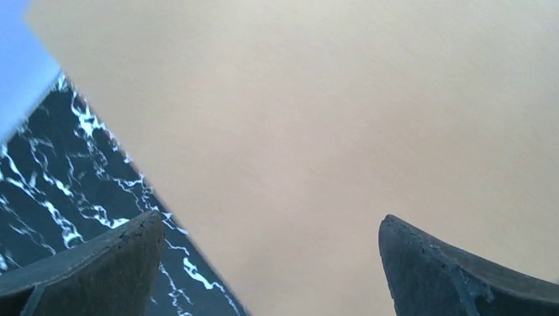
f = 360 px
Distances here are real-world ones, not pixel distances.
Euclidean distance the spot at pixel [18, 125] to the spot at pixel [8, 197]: 10.9 cm
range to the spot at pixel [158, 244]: 14.4 cm
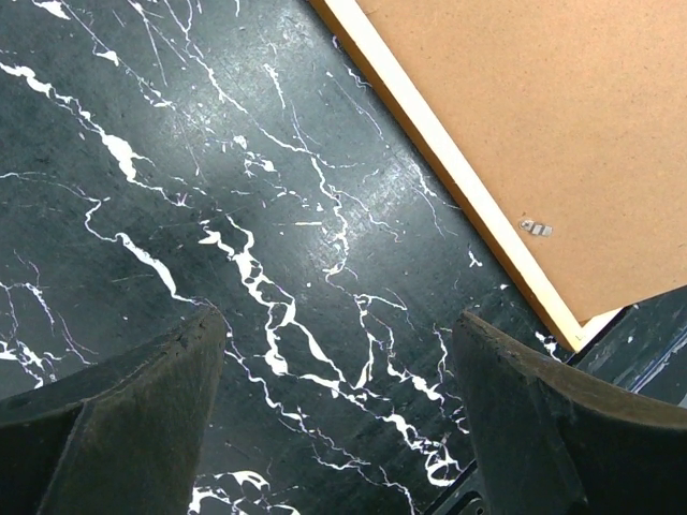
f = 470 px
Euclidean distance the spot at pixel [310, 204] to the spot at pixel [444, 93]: 11.1 cm
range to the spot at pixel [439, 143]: 30.8 cm
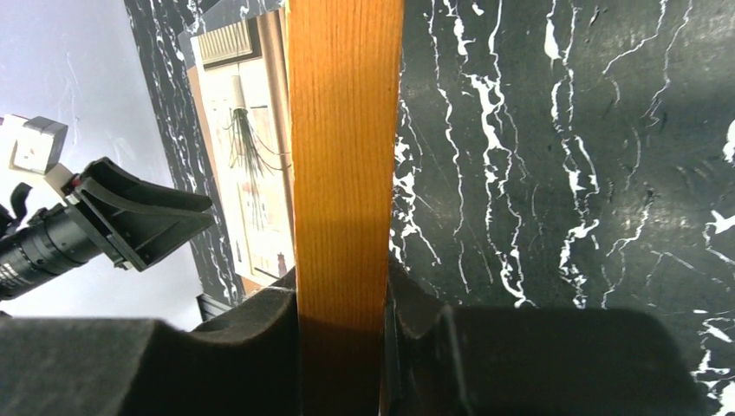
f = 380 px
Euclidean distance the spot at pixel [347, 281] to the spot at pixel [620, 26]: 25.9 cm
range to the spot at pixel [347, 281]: 8.8 cm
